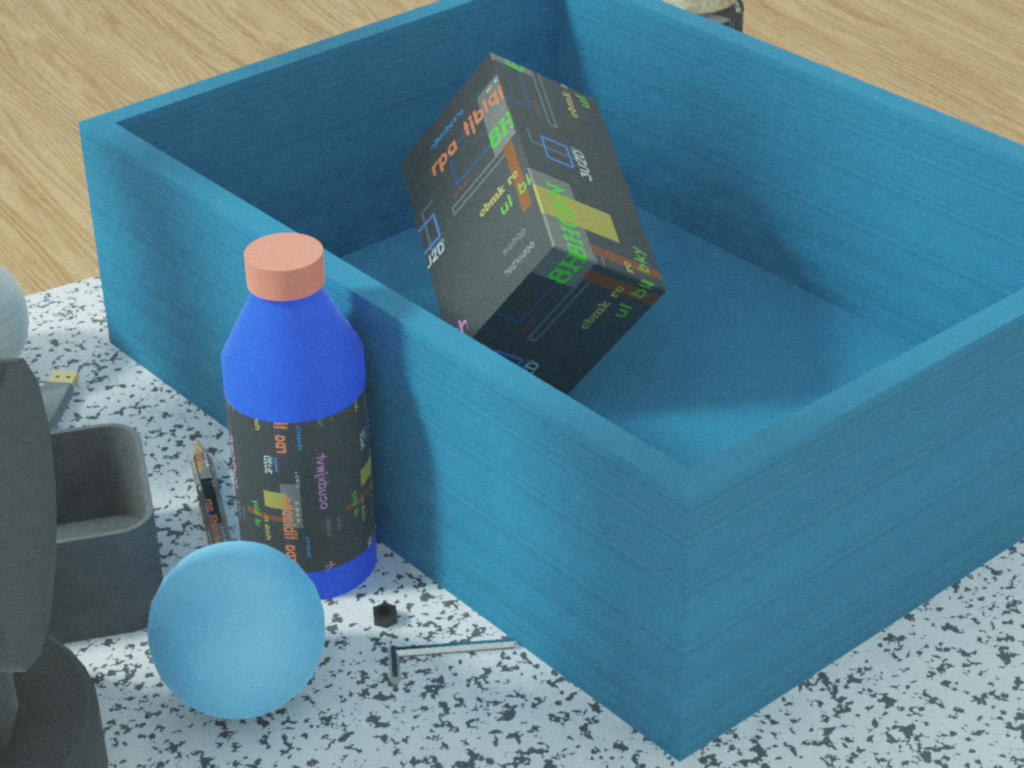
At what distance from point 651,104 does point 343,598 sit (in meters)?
0.364

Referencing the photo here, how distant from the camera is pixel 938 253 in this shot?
3.142ft

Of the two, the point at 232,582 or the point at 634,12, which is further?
the point at 634,12

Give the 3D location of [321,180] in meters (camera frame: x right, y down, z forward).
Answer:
(-0.097, -0.104, 1.044)

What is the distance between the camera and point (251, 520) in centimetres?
82.5

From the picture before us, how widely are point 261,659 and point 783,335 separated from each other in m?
0.365

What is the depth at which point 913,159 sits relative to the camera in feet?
3.110

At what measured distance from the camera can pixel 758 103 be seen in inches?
39.91

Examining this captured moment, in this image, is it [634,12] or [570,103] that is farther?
[634,12]

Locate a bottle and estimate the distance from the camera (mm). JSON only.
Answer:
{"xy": [300, 418], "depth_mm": 789}

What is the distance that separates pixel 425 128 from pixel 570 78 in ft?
0.311

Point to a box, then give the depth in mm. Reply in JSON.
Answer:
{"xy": [530, 223], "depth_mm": 889}

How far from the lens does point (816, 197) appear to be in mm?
1007

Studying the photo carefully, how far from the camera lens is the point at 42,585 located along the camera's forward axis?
27.61 inches

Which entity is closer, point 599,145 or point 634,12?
point 599,145

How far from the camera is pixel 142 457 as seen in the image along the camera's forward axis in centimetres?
84.0

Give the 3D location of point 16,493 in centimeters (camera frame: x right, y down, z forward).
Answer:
(-16.2, 3.6, 66.6)

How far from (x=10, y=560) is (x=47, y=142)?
248.0cm

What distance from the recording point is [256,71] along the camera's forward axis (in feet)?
3.253
